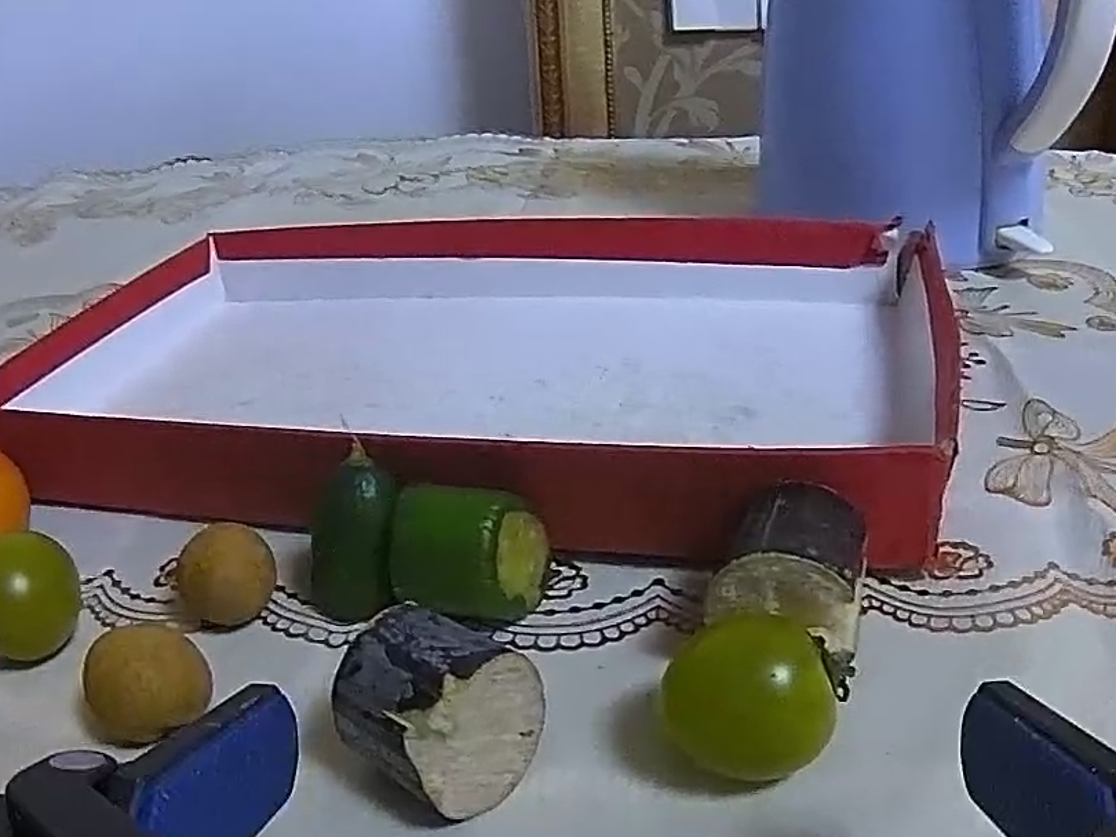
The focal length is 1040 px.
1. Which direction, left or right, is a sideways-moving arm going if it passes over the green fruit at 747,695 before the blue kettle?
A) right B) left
A
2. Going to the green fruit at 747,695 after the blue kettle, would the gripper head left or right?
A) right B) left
B
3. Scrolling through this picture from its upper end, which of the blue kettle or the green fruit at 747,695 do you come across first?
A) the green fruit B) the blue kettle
B
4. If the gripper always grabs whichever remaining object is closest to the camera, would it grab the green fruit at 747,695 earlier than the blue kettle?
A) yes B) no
A
